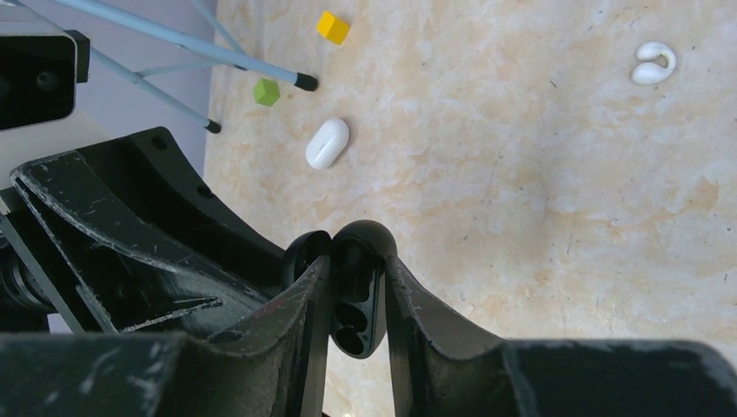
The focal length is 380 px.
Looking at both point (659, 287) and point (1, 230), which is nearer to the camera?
point (1, 230)

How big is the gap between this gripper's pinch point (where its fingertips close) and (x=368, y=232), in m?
0.013

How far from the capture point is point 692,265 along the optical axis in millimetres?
235

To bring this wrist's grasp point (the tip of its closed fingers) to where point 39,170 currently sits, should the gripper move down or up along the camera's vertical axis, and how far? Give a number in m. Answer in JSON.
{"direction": "up", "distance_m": 0.036}

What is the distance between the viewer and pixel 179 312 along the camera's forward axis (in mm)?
156

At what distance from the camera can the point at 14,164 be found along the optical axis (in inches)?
5.99

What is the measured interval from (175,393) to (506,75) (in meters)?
0.343

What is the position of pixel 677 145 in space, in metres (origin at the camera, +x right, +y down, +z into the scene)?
(0.201, -0.043, 0.242)

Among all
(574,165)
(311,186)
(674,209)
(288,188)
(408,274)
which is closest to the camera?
(408,274)

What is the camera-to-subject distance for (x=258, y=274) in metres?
0.171

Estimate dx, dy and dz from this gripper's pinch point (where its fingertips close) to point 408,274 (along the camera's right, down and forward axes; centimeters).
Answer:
(1.7, 0.0, -2.8)

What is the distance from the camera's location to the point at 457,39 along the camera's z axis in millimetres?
350

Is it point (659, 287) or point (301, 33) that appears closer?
point (659, 287)

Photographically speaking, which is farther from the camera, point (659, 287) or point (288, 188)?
point (288, 188)

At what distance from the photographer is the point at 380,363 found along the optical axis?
395mm

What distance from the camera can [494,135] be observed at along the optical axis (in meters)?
0.324

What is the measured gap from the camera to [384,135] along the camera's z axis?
1.326 feet

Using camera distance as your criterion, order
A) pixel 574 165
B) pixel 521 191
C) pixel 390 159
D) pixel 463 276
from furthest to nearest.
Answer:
pixel 390 159
pixel 463 276
pixel 521 191
pixel 574 165

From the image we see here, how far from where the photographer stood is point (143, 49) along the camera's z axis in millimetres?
632

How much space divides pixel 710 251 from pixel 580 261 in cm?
7.3

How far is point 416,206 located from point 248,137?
1.084 ft

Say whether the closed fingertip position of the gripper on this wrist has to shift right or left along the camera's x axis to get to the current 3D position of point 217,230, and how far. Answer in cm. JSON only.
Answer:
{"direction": "left", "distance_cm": 6.7}

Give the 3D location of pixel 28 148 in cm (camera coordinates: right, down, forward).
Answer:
(-14.5, -2.6, 15.8)

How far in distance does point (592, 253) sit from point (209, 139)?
24.09 inches

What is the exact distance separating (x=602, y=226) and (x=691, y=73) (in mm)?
111

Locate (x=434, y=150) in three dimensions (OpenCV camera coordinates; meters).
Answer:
(0.064, -0.058, 0.362)

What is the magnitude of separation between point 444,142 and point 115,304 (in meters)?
0.287
